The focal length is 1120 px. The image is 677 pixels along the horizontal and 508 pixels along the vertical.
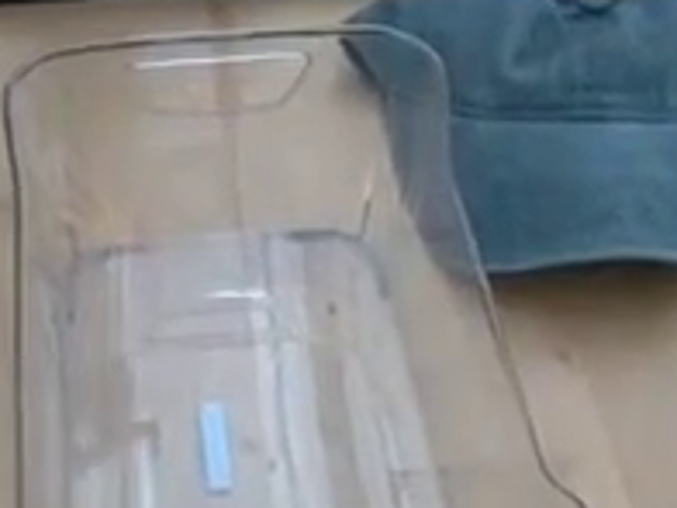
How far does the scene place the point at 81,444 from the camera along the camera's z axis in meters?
0.443

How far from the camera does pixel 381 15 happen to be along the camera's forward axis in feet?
1.938

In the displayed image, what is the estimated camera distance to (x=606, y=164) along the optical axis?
508 mm

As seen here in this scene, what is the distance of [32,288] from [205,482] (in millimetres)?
126

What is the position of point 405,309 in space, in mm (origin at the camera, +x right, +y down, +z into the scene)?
(29, 26, 505)

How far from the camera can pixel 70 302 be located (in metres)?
0.490

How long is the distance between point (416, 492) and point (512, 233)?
124 millimetres

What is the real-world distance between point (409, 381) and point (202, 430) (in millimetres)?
92

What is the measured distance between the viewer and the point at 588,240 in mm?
487

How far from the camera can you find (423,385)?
0.480 metres

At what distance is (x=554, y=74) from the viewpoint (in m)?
0.533

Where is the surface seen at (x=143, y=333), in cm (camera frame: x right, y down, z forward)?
(-8.7, 3.5, 48.3)

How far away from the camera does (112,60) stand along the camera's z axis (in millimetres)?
595

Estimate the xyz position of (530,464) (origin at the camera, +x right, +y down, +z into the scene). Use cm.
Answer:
(7.7, 8.6, 45.9)

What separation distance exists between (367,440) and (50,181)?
20.5cm

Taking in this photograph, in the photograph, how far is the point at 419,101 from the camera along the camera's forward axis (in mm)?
554

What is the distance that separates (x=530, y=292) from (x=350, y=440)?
0.117 m
